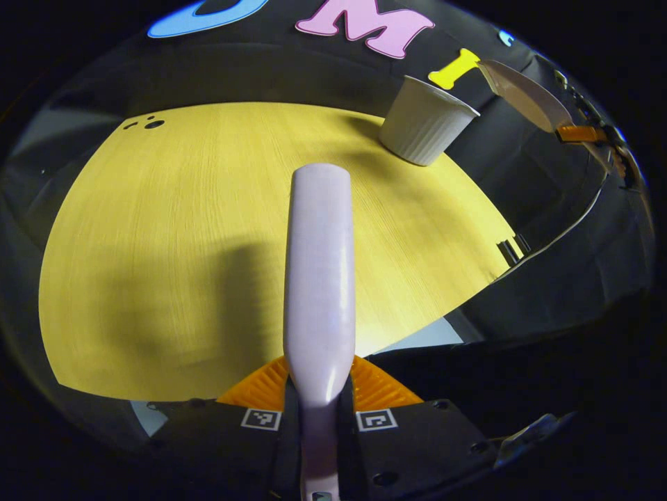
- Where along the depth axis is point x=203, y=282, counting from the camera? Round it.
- 21 cm
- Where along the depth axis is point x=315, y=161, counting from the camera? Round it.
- 38 cm
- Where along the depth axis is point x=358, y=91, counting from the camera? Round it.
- 53 cm
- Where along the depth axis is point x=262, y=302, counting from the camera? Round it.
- 22 cm
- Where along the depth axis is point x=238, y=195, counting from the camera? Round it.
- 28 cm
